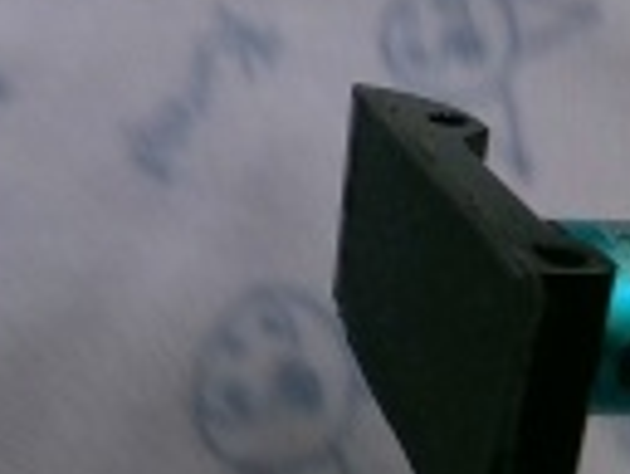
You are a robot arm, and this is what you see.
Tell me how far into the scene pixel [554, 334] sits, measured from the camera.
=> approximately 8 centimetres
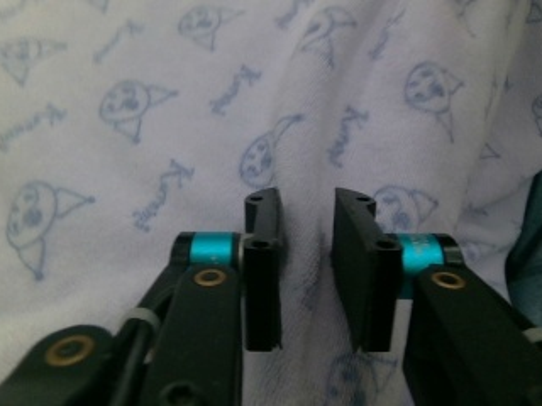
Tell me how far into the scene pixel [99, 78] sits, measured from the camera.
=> approximately 17 centimetres
